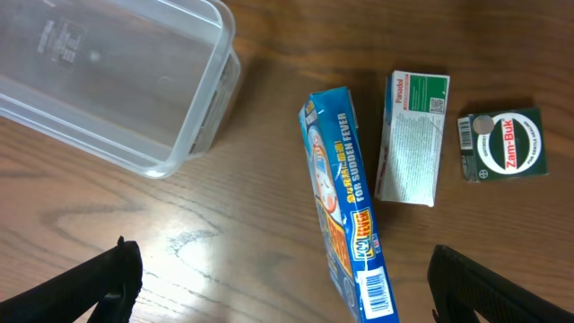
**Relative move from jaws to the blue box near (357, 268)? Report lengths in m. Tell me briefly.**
0.048 m to the right, 0.074 m down and 0.073 m forward.

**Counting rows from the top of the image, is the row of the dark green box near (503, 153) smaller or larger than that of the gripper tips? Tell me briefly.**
The row number is smaller for the dark green box near (503, 153).

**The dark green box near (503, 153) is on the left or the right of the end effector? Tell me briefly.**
Should be right.

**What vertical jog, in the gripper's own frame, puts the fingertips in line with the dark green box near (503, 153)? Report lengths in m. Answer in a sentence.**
The gripper should go 0.032 m down.

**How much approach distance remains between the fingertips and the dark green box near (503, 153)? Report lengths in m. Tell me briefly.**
Roughly 0.169 m ahead of the tips.

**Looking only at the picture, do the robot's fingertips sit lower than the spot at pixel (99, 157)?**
Yes.

